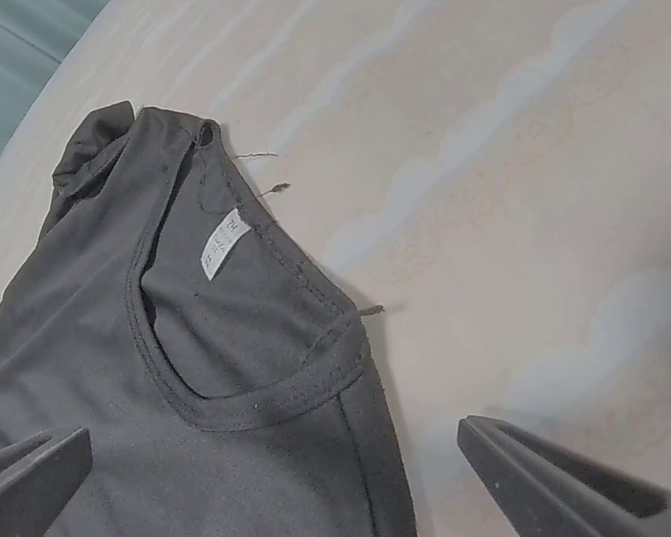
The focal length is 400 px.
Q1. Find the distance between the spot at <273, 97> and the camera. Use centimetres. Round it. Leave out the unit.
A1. 20

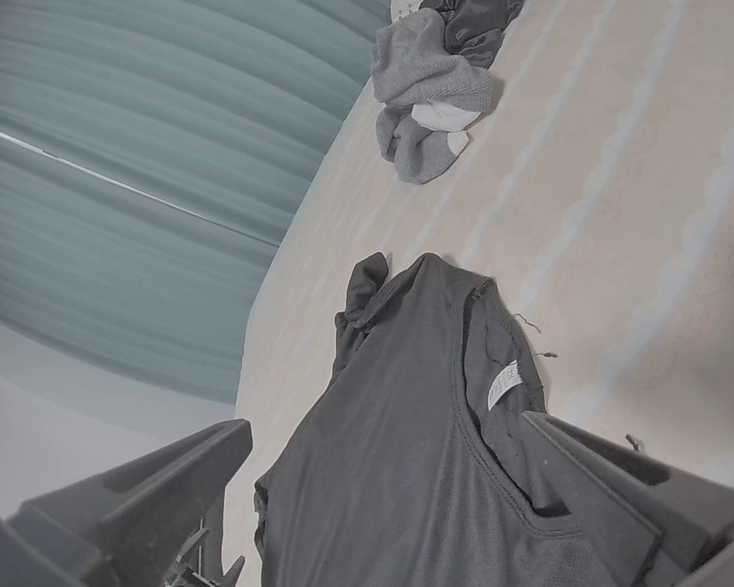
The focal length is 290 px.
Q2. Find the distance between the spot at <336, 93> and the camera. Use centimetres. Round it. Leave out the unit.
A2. 124

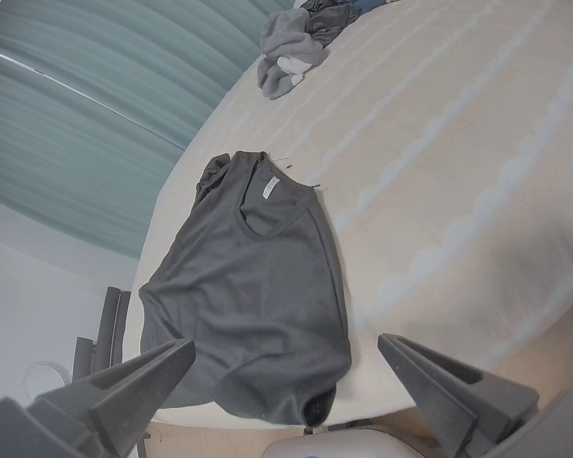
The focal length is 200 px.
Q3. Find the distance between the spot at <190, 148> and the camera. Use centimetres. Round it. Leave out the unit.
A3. 110

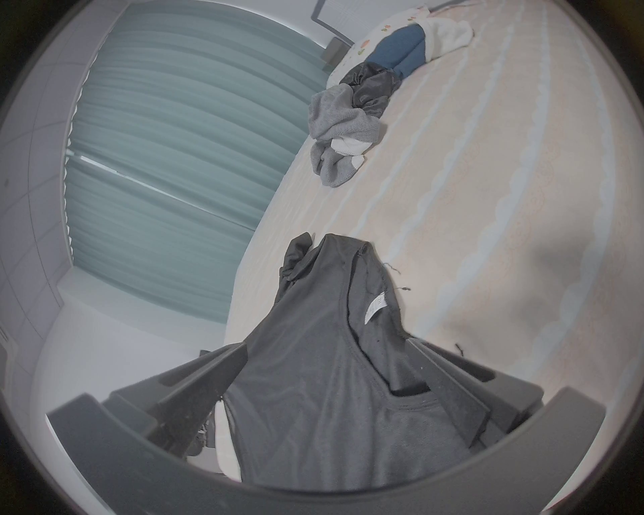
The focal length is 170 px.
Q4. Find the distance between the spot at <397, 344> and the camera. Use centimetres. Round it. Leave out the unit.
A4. 13

